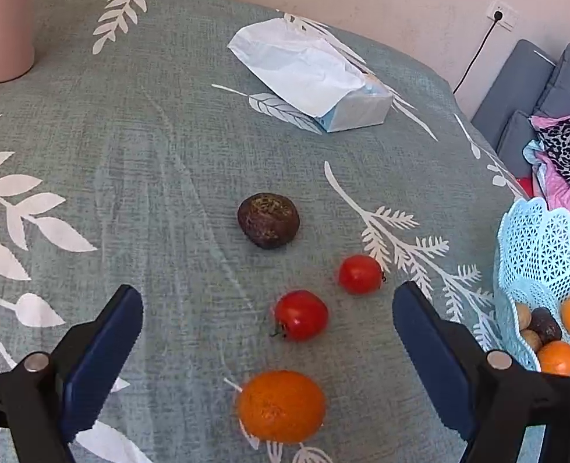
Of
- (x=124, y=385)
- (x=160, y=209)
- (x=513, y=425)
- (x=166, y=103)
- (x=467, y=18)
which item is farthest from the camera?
(x=467, y=18)

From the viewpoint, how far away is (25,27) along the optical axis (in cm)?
21.7

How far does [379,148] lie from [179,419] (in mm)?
296

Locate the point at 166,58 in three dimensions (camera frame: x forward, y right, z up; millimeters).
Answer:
(321, -121, 175)

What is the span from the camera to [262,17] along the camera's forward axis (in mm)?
415

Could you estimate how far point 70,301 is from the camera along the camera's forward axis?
0.531 feet

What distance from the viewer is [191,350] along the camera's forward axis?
0.174 meters

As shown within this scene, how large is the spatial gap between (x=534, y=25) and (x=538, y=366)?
160.1 cm

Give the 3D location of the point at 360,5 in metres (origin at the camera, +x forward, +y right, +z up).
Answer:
(0.960, 0.253, 0.710)

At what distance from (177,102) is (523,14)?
1.522 m

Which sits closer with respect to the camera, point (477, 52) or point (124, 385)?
point (124, 385)

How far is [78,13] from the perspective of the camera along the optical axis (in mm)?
311

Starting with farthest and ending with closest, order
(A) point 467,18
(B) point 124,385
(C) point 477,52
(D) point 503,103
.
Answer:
(D) point 503,103
(C) point 477,52
(A) point 467,18
(B) point 124,385

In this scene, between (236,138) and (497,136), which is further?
(497,136)

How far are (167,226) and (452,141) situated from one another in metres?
0.379

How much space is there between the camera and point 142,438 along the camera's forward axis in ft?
0.452

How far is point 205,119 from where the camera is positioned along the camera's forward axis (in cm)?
28.0

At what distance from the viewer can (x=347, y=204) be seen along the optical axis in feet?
0.916

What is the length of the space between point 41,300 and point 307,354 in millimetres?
148

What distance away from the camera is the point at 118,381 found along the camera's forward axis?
5.89 inches

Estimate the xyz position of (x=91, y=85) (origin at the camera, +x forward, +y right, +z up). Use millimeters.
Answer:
(261, -169, 124)

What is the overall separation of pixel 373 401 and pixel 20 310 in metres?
0.199

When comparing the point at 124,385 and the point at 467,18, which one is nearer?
the point at 124,385
